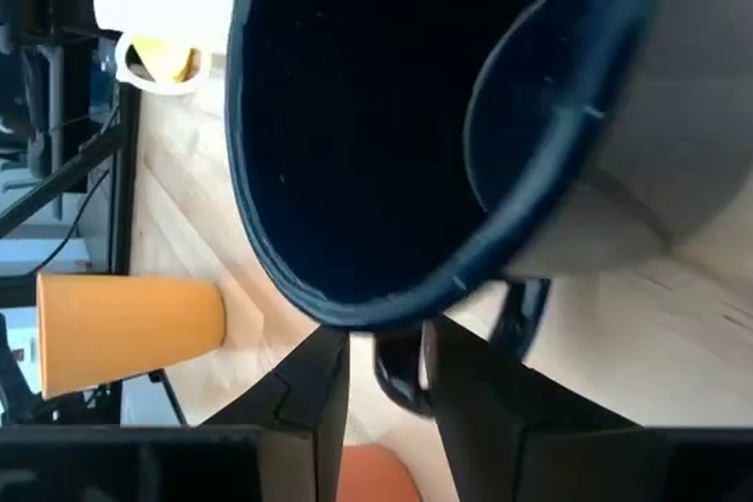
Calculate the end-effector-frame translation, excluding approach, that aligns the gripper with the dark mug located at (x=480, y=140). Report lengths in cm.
Right: 3.0 centimetres, up: 4.0 centimetres.

